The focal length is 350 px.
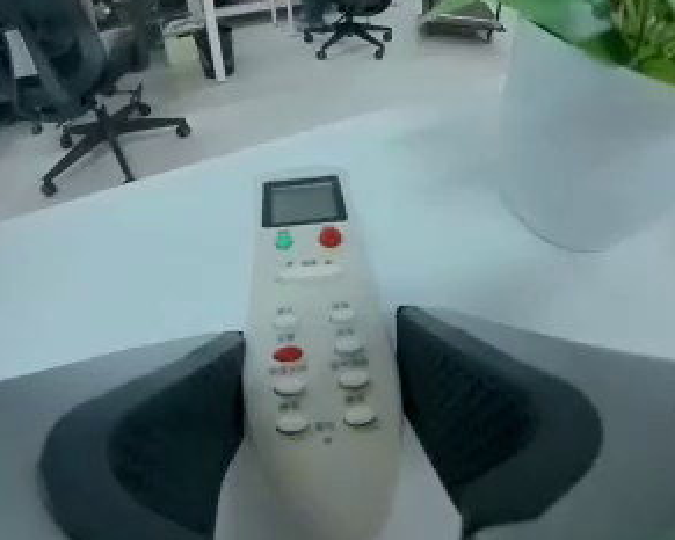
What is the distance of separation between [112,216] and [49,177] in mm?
1491

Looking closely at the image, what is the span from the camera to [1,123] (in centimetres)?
143.7

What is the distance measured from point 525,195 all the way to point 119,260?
0.175 m

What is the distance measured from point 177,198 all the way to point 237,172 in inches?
1.29

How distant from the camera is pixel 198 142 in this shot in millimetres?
1383

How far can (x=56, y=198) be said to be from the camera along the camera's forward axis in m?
1.182

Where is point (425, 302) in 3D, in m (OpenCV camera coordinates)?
(0.032, 0.012, 0.131)

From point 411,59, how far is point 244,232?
2.271 meters

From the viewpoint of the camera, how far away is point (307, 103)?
62.68 inches

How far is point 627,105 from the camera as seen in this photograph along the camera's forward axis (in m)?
0.082

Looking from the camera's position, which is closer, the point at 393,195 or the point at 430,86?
the point at 393,195

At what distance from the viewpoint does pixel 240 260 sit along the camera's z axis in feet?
0.457

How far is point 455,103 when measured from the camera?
20.9 centimetres

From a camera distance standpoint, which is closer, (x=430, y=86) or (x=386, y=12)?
(x=430, y=86)

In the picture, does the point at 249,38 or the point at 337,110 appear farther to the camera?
the point at 249,38

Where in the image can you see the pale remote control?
(316,348)

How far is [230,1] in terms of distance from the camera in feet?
7.234

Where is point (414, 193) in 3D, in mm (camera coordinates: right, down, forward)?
(37, -35, 162)

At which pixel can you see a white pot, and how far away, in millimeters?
(618, 149), 96 millimeters
